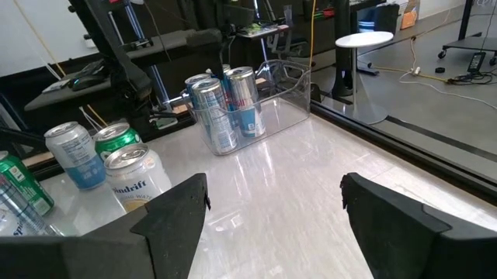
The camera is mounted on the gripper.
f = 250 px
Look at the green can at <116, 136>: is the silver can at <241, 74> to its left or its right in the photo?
right
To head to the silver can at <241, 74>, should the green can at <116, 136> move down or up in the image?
up
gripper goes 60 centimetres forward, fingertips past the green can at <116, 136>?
yes
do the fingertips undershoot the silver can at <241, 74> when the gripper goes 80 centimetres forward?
no
